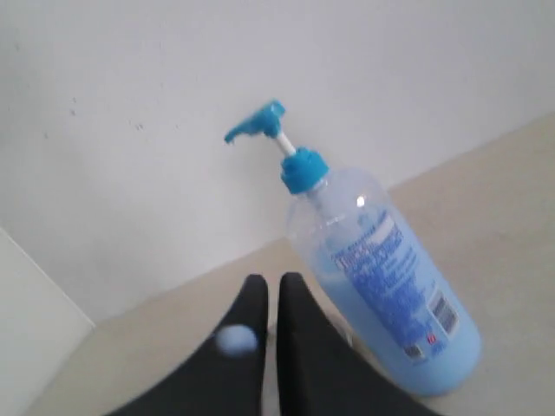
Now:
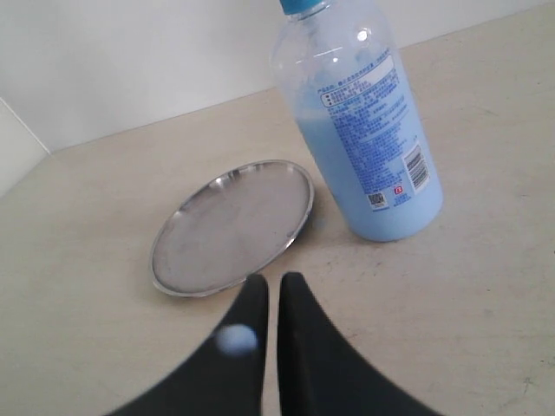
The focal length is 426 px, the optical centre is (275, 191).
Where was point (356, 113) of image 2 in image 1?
[371, 272]
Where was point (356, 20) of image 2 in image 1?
[352, 190]
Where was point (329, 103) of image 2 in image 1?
[343, 266]
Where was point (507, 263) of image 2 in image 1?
out of view
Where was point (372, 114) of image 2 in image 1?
[386, 271]
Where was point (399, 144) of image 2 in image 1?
[419, 293]
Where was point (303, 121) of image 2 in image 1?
[324, 284]
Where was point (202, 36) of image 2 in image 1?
[227, 199]
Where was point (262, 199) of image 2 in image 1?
hidden
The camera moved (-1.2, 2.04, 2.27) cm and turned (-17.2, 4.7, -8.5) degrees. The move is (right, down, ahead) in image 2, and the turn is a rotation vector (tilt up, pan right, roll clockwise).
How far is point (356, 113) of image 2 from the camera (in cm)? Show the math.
In image 1: (371, 272)
Lens distortion: small
Without the rotation = (371, 272) rotated by (17.2, -4.7, 8.5) degrees = (330, 153)
Parallax in y = 153 - 113 = 40 px
Pixels from centre = 153 - 191 = -38 px
Depth = (focal length · move down - pixels from centre · move ahead) / parallax = (426 · 2.04 - (-38) · 2.27) / 40 = (869.04 - (-86.26)) / 40 = 955.3 / 40 = 23.9 cm
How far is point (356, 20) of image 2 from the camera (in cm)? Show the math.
In image 1: (352, 190)
Lens distortion: small
Without the rotation = (352, 190) rotated by (17.2, -4.7, 8.5) degrees = (328, 69)
Parallax in y = 69 - 20 = 49 px
Pixels from centre = 69 - 191 = -122 px
Depth = (focal length · move down - pixels from centre · move ahead) / parallax = (426 · 2.04 - (-122) · 2.27) / 49 = (869.04 - (-276.94)) / 49 = 1145.98 / 49 = 23.4 cm
